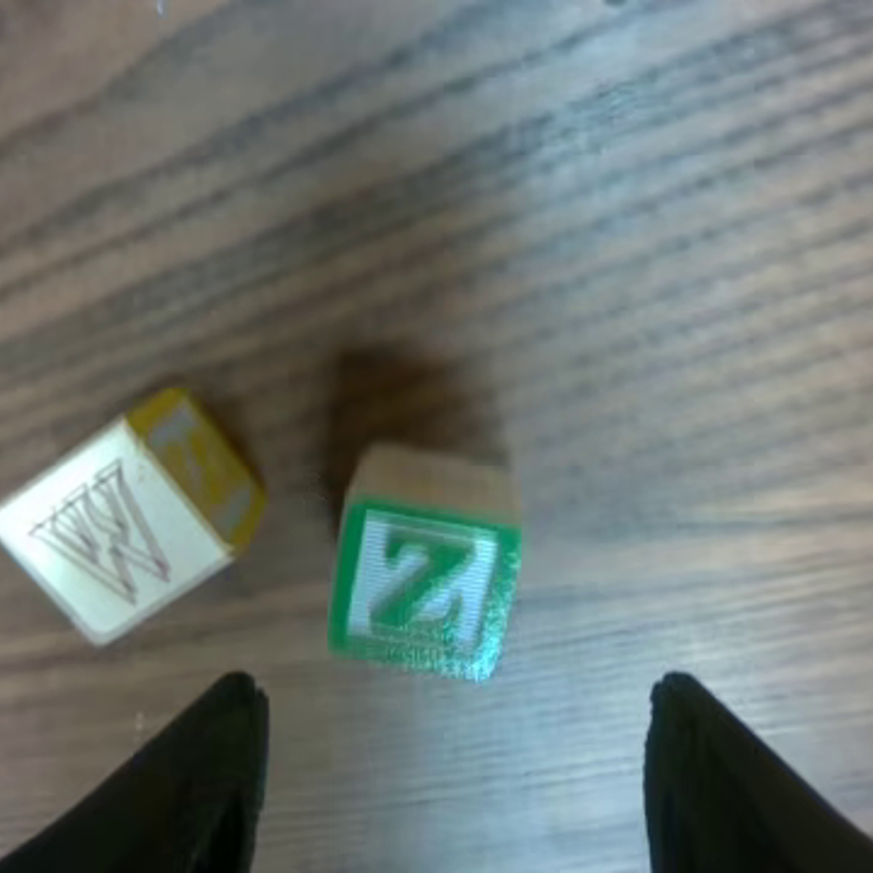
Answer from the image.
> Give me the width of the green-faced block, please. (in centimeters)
3.0 cm
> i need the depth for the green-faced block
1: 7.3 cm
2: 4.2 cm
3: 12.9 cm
3
